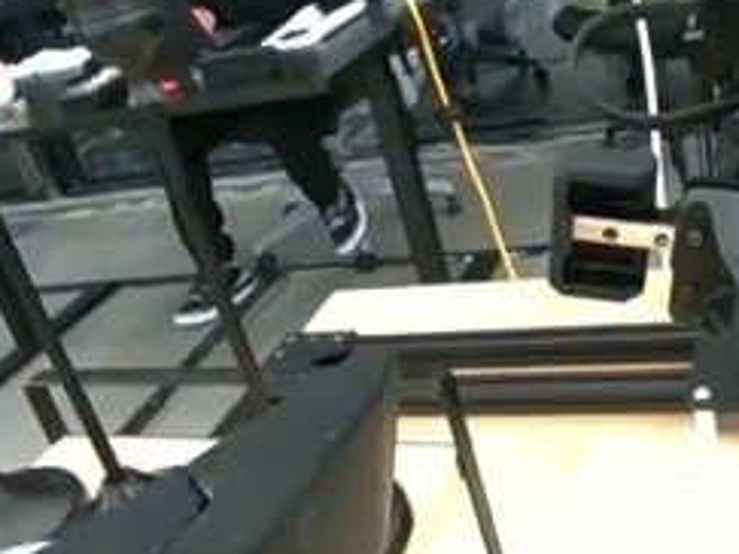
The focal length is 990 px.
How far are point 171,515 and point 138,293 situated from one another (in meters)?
3.347

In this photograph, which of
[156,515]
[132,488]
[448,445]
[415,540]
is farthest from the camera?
[448,445]

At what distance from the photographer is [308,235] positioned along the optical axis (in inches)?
126.08

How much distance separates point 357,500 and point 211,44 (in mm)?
2367

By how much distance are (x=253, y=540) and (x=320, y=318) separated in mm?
774

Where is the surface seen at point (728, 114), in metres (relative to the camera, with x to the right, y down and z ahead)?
(0.149, -0.067, 0.390)

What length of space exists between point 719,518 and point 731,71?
234mm

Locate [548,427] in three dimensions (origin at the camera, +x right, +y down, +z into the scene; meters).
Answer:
(0.114, 0.094, 0.617)

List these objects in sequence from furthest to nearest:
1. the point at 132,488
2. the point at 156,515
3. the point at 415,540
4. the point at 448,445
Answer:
the point at 448,445
the point at 415,540
the point at 132,488
the point at 156,515

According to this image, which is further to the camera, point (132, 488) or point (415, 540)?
point (415, 540)

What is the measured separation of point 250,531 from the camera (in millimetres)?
67

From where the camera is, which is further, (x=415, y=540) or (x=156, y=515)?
(x=415, y=540)

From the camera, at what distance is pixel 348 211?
2.958 m

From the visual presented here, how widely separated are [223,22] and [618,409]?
2.114 meters

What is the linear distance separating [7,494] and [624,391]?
362mm

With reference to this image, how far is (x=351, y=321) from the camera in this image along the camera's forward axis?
815 mm

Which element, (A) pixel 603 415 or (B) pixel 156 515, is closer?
(B) pixel 156 515

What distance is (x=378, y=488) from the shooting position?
0.311 feet

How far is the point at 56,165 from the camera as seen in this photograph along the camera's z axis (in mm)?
4223

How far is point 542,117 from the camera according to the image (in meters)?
3.555

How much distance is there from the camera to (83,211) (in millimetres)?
4256

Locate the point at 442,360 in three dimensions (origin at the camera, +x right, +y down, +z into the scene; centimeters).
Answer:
(5.4, 5.9, 70.0)

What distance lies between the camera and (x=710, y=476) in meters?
0.532
